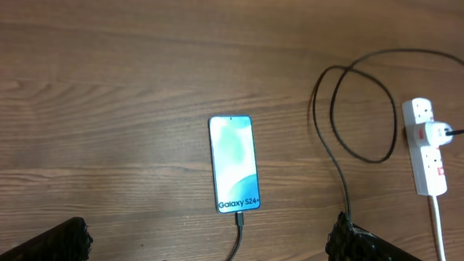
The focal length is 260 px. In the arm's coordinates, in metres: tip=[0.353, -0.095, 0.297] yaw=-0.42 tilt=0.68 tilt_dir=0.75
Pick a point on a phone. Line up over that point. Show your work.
Phone: at (231, 129)
Where the gripper would land: (150, 195)
Offset right in the picture ≈ 0.126 m
Offset up in the picture ≈ 0.109 m
Picture right, in the arm's axes = (cos(yaw), sin(yaw)) = (cos(-0.42), sin(-0.42)) = (0.913, -0.408)
Picture up, in the arm's axes = (-sin(yaw), cos(yaw)) = (0.408, 0.913)
Move = offset right × picture right + offset up × picture up = 0.126 × (0.913, -0.408) + 0.109 × (0.408, 0.913) = (0.160, 0.048) m
Target = tip + move = (0.353, -0.095) + (0.160, 0.048) = (0.513, -0.047) m
Distance to move = √(0.160² + 0.048²) = 0.167 m
Lined up to begin with (within 0.02 m)? 0.167 ≥ 0.02, so no
